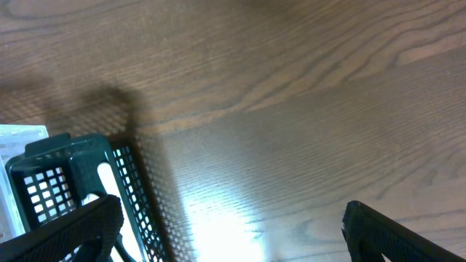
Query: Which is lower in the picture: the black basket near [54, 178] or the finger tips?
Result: the finger tips
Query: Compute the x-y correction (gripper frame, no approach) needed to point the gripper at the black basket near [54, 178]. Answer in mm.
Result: 243 millimetres to the left, then 122 millimetres down
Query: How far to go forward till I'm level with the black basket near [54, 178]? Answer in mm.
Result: about 190 millimetres
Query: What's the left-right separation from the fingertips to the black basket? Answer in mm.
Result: 243 millimetres to the left
